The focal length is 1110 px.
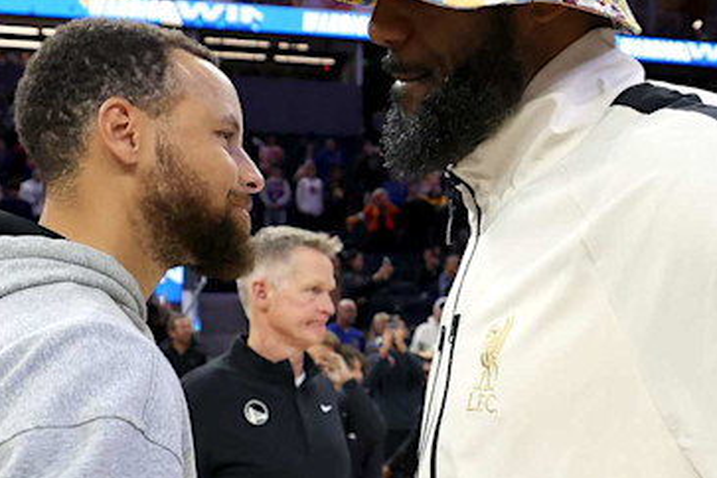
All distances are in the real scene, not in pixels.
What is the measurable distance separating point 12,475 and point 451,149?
0.62 metres

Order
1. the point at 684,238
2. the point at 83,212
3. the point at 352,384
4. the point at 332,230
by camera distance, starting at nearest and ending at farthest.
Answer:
the point at 684,238 < the point at 83,212 < the point at 352,384 < the point at 332,230

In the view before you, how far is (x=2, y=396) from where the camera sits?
1.20 m

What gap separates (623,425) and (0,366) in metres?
0.68

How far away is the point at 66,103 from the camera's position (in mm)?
1742

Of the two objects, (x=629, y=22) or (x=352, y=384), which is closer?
(x=629, y=22)

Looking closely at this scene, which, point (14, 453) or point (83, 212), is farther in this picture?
point (83, 212)

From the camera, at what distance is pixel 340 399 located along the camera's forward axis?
5.78m

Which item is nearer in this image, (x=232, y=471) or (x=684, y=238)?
(x=684, y=238)

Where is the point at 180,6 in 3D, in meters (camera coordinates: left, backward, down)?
(3.71, -23.29, -4.82)

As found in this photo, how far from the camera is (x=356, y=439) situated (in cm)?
579

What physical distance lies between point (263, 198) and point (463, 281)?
1441 cm

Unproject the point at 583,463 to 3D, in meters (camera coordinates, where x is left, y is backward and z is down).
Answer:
(-0.21, -1.05, 0.21)

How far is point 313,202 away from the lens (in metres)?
16.0

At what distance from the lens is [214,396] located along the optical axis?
3.75m

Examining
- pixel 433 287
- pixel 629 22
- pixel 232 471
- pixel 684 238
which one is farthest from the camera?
pixel 433 287

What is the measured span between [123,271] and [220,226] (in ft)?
0.97

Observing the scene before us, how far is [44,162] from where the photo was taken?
5.77ft

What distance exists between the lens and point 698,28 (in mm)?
28127

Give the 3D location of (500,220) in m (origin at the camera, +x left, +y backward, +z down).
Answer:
(-0.16, -1.26, -0.02)

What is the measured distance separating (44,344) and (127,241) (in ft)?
1.54

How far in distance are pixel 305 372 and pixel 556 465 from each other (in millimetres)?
3042

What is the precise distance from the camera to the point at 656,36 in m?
27.6
